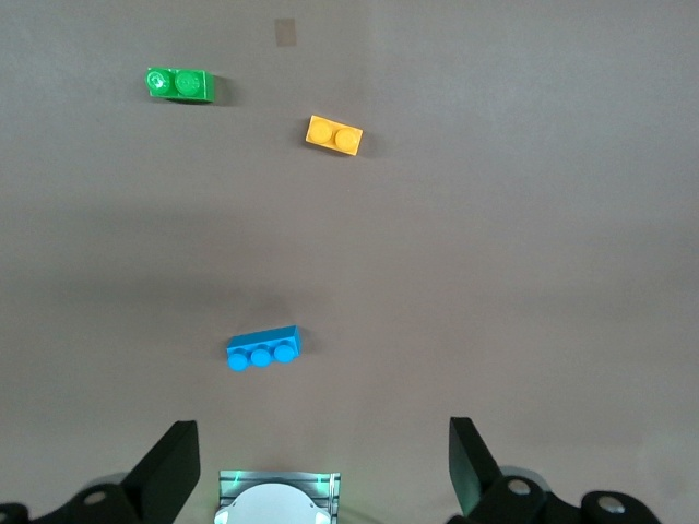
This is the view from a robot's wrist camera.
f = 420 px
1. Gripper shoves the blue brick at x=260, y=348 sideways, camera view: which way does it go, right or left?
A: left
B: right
A
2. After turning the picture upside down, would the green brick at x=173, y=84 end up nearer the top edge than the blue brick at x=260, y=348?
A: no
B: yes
A
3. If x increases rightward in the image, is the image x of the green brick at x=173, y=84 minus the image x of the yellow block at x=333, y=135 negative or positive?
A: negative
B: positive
A
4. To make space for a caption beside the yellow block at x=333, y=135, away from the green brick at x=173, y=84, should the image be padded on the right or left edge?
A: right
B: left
A
